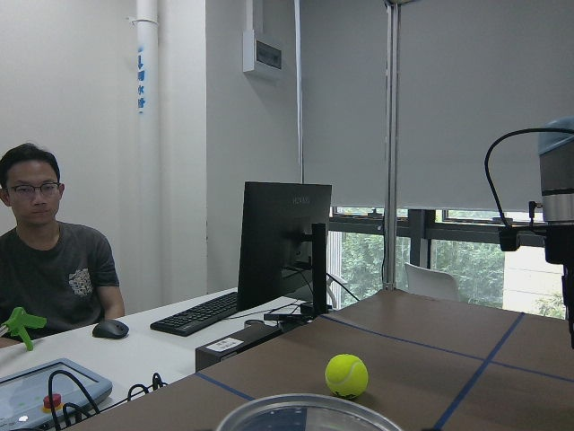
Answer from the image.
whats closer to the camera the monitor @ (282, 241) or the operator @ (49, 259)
The monitor
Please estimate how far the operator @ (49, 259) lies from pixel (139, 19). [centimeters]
166.8 centimeters
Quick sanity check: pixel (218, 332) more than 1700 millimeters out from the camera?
No
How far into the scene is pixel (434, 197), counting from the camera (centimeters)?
250.9 centimeters
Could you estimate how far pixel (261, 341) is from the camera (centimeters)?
101.9 centimeters
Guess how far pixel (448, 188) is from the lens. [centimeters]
245.6 centimeters
